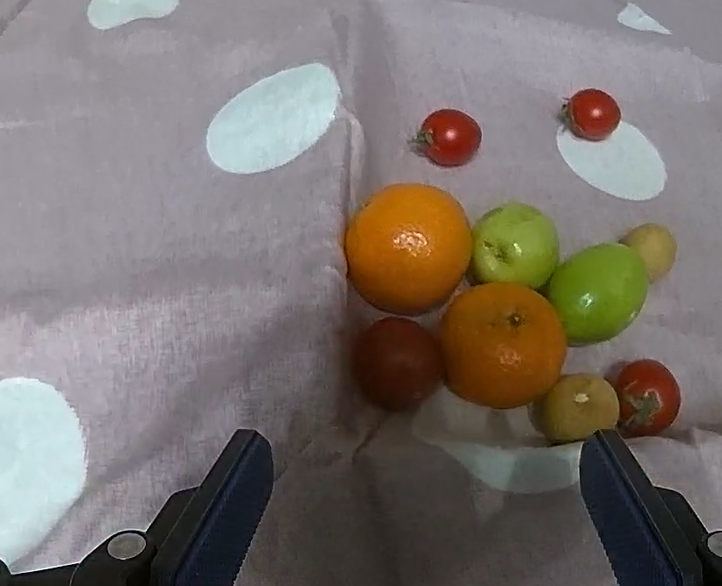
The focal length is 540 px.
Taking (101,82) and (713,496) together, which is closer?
(713,496)

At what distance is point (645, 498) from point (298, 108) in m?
0.209

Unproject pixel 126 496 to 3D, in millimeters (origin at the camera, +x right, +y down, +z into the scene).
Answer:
(-72, 60, 144)

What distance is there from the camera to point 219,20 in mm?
313

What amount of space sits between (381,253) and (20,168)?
19.5cm

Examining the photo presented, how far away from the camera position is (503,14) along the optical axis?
299mm

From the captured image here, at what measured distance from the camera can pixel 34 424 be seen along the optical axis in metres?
0.163

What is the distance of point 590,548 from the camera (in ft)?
0.429

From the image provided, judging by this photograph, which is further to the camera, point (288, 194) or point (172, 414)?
point (288, 194)

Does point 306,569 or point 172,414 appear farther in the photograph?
point 172,414

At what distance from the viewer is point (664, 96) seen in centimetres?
30.0

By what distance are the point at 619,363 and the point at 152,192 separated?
212mm

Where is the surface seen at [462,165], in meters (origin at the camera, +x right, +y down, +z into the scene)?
(0.049, -0.063, 0.256)

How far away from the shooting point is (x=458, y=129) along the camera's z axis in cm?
24.1

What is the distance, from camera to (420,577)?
128mm

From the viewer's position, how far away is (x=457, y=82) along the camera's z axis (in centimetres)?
28.8
